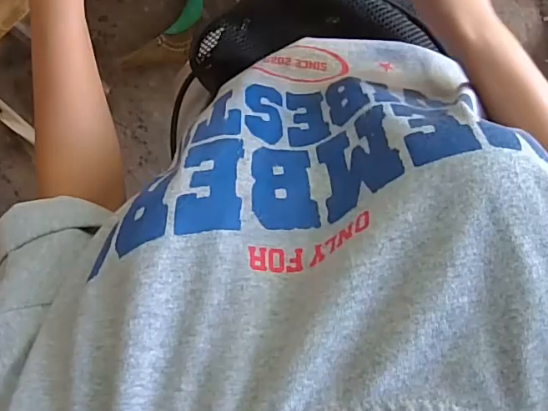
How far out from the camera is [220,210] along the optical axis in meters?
0.230

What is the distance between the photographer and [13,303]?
249 mm

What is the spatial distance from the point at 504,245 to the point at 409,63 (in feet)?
0.635

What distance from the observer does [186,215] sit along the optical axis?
22.7 centimetres

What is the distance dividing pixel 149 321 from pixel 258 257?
5.5 cm

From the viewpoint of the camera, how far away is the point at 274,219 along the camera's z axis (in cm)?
23.3

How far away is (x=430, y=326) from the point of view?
180 mm

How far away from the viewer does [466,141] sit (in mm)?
208

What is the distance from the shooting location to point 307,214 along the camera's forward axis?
9.41 inches

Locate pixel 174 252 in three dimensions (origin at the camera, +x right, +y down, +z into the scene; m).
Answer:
(-0.043, 0.021, 0.219)

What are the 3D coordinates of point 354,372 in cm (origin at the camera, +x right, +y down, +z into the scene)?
(3.1, 6.2, 18.1)

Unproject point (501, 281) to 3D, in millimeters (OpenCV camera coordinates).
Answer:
(87, 31, 180)

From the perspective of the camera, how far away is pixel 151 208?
237 millimetres

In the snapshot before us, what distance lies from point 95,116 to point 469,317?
0.930ft

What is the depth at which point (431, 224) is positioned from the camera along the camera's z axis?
0.197 m
